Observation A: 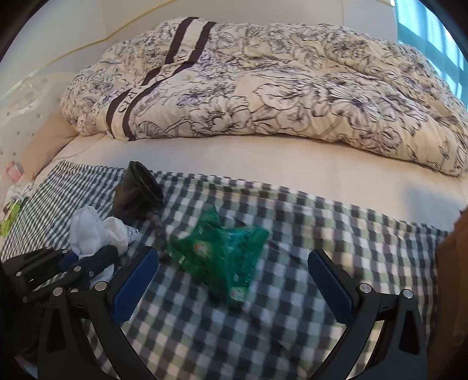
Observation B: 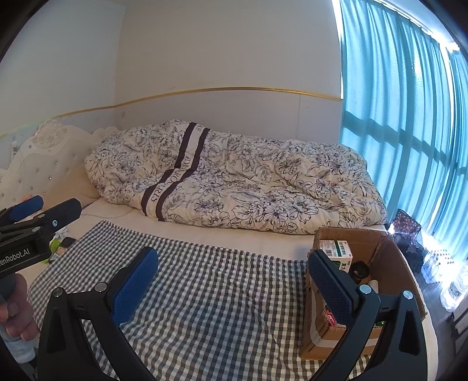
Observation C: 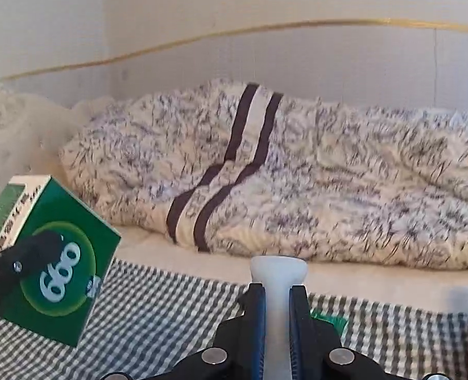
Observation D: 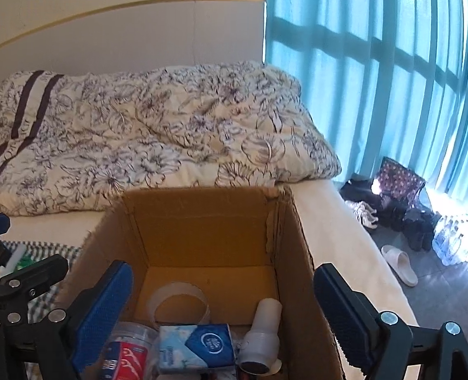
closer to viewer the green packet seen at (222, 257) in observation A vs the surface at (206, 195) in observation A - the green packet seen at (222, 257) in observation A
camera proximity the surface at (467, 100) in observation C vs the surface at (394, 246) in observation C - the surface at (394, 246) in observation C
